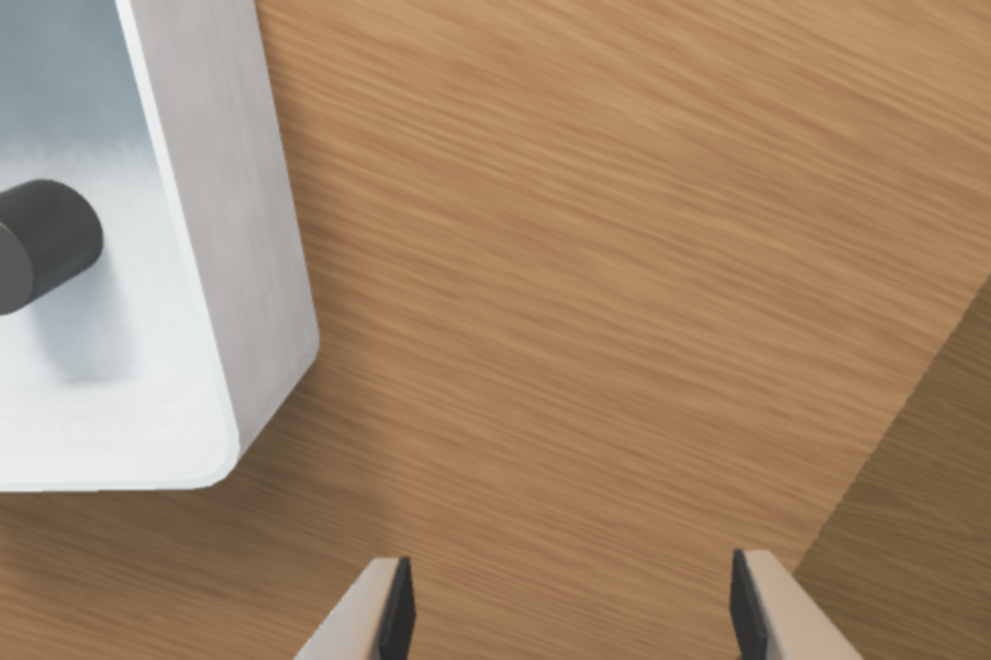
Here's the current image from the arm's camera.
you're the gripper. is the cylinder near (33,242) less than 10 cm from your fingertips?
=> No
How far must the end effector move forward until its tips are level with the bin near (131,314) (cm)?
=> 21.0
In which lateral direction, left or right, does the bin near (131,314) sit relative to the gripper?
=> left
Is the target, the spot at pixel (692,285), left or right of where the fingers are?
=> right
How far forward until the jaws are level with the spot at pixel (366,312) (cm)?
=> 20.6
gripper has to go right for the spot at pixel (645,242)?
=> Yes
